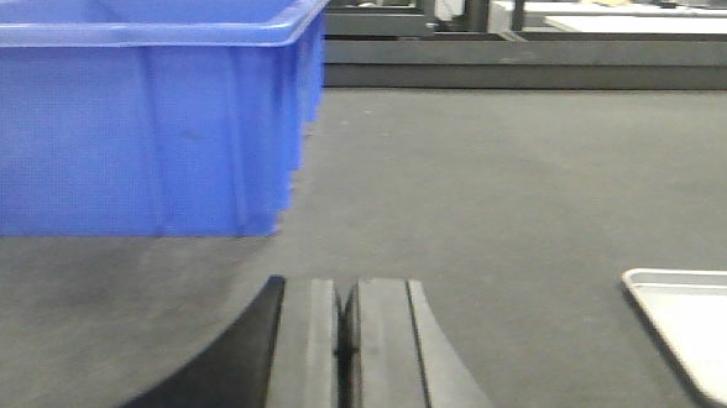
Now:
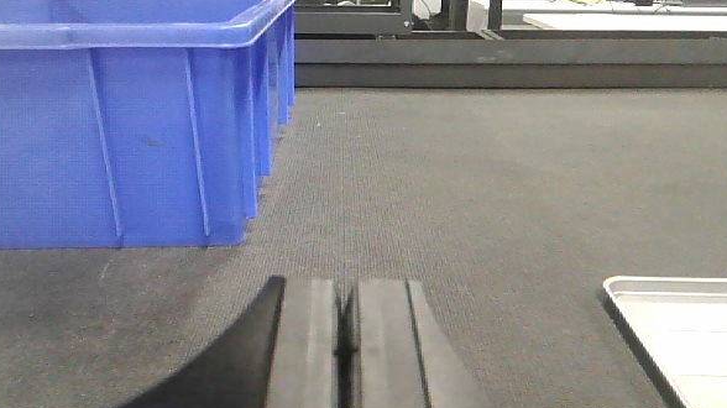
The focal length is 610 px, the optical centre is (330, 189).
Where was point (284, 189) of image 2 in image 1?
[313, 184]
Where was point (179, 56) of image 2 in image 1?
[219, 54]
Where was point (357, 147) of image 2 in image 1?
[383, 145]
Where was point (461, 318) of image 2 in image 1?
[485, 306]
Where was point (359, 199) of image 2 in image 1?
[385, 194]
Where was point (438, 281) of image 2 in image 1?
[462, 271]
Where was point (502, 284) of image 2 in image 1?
[525, 276]
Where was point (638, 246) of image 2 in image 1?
[659, 242]
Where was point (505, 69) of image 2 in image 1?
[529, 70]
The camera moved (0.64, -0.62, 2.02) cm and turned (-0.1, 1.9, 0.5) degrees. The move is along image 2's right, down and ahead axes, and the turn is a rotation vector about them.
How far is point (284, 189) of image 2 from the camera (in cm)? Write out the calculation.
Same point in image 1: (313, 184)
Lens distortion: small
With the camera's turn undone = (313, 184) rotated by (0.1, -1.9, -0.5) degrees = (293, 183)
Disparity in x = 293 - 284 = 9 px, too small to triangulate
Depth by eye: about 59.4 cm
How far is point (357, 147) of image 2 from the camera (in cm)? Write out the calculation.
Same point in image 1: (383, 145)
Lens distortion: small
With the camera's turn undone = (383, 145) rotated by (0.1, -1.9, -0.5) degrees = (362, 144)
Disparity in x = 362 - 357 = 5 px, too small to triangulate
Depth by eye: about 72.5 cm
